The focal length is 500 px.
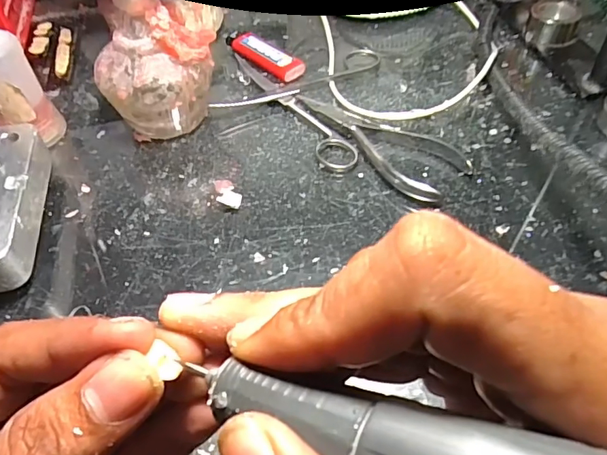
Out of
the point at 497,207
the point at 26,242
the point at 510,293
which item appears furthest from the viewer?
the point at 497,207

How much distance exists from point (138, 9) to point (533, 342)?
0.944 ft

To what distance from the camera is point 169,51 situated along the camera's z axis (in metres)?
0.298

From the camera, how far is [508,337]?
0.254 feet

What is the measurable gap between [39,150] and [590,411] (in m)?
0.312

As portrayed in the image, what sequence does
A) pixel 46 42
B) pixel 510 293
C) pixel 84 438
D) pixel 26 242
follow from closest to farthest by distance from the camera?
pixel 510 293 < pixel 84 438 < pixel 26 242 < pixel 46 42

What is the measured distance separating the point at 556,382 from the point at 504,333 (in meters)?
0.011

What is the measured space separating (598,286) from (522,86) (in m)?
0.176

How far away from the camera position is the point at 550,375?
7.7cm

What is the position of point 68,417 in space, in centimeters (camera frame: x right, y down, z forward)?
(-5.3, 4.3, 11.2)

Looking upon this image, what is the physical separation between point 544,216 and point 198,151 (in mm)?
222

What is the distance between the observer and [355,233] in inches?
11.24

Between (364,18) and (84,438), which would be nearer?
(84,438)

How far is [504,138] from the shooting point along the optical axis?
33.1cm

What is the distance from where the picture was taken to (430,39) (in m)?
0.415

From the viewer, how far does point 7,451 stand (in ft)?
0.355

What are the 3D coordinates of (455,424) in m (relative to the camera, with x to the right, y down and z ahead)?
(0.025, 0.032, 0.081)

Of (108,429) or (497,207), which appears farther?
(497,207)

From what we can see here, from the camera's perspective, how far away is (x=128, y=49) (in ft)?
0.979

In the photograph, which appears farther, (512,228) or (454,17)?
(454,17)

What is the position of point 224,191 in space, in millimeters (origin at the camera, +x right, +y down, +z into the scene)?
(-48, -22, 302)

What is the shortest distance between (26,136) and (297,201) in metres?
0.167

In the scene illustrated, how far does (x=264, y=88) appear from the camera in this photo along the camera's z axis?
0.363 meters
